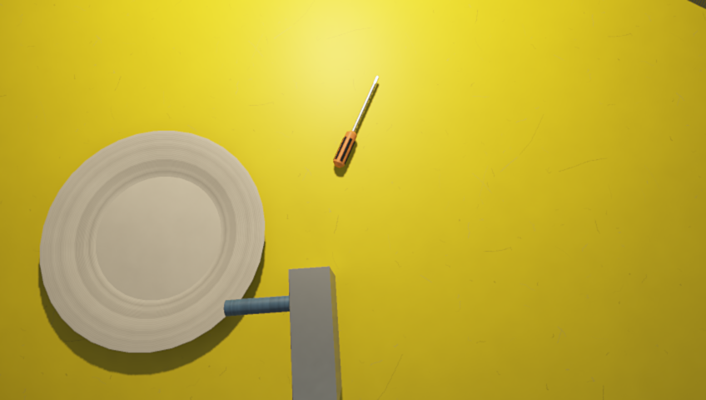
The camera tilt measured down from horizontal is 75 deg.
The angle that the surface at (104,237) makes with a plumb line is 90 deg.
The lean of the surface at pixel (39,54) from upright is 90 deg.
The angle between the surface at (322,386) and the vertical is 90 deg.
